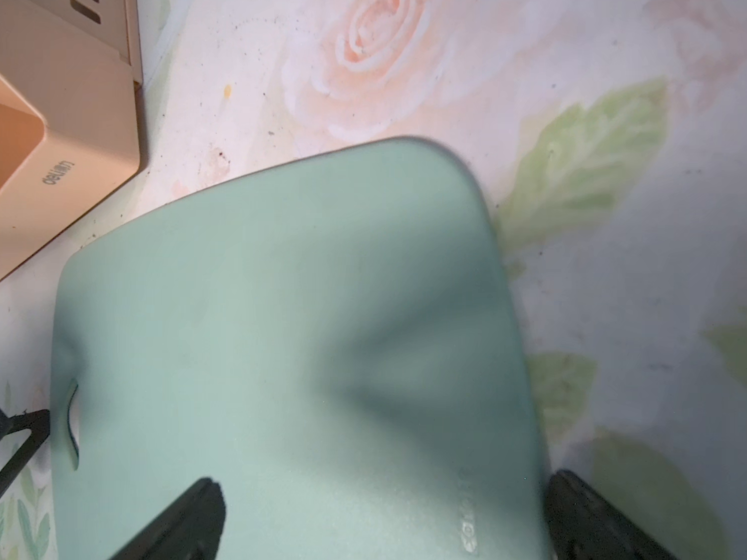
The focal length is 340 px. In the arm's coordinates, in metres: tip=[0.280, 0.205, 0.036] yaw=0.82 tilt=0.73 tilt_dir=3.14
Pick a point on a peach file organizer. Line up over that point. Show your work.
Peach file organizer: pixel (15, 63)
Where the gripper would land: (408, 448)
Gap right in the picture ~ -0.175 m
Gap up in the picture ~ 0.154 m
Picture right, in the arm's axes = (cos(yaw), sin(yaw)) = (cos(0.82), sin(0.82)) = (0.682, 0.731)
Picture up, in the arm's axes = (-sin(yaw), cos(yaw)) = (-0.731, 0.682)
Move = gap right * picture right + gap up * picture up = -0.175 * (0.682, 0.731) + 0.154 * (-0.731, 0.682) = (-0.232, -0.023) m
Goal = tip + move = (0.280, 0.205) + (-0.232, -0.023) = (0.048, 0.182) m
Distance to move = sqrt((-0.232)**2 + (-0.023)**2) = 0.233 m
Lined up before the move (within 0.02 m)? 0.233 >= 0.02, so no
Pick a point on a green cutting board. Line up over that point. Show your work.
Green cutting board: pixel (288, 348)
Where the gripper would land: (408, 448)
Gap right in the picture ~ -0.056 m
Gap up in the picture ~ 0.029 m
Picture right, in the arm's axes = (cos(yaw), sin(yaw)) = (cos(0.82), sin(0.82)) = (0.682, 0.731)
Picture up, in the arm's axes = (-sin(yaw), cos(yaw)) = (-0.731, 0.682)
Move = gap right * picture right + gap up * picture up = -0.056 * (0.682, 0.731) + 0.029 * (-0.731, 0.682) = (-0.059, -0.021) m
Goal = tip + move = (0.280, 0.205) + (-0.059, -0.021) = (0.221, 0.184) m
Distance to move = sqrt((-0.059)**2 + (-0.021)**2) = 0.063 m
Lined up before the move (within 0.02 m)? 0.063 >= 0.02, so no
